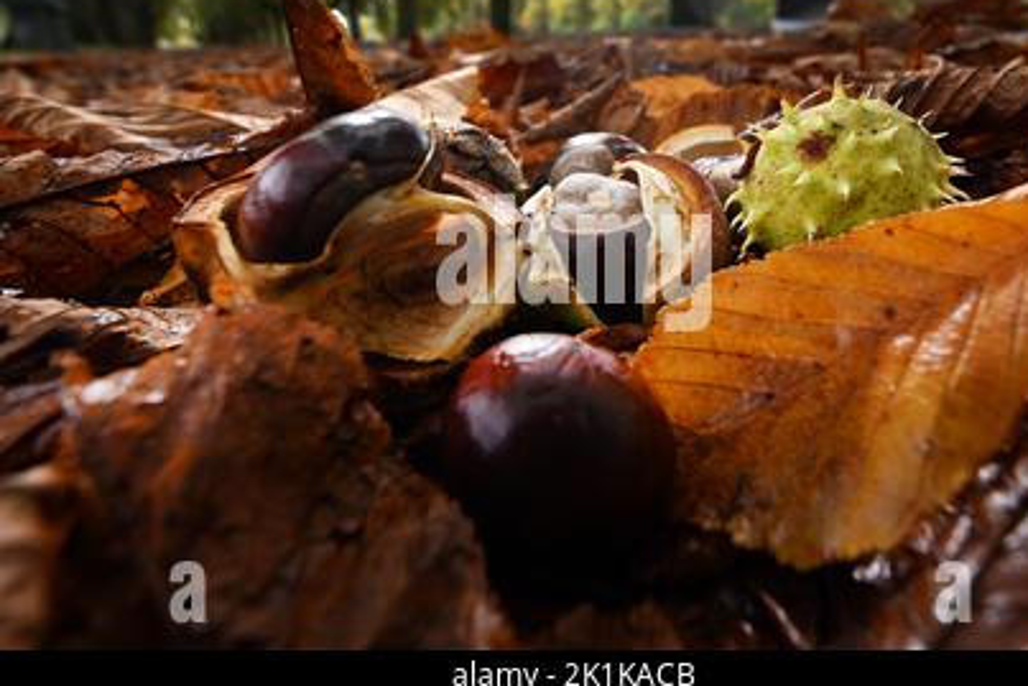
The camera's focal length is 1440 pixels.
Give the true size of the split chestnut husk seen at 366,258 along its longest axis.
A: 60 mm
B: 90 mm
A

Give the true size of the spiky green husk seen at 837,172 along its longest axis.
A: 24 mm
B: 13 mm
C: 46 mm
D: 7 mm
C

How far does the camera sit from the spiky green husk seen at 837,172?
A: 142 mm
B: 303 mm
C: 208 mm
B

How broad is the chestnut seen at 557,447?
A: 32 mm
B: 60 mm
A

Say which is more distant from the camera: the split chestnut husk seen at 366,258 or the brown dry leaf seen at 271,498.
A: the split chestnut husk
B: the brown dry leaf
A

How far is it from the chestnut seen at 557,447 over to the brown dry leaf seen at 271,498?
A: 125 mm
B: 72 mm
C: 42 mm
C

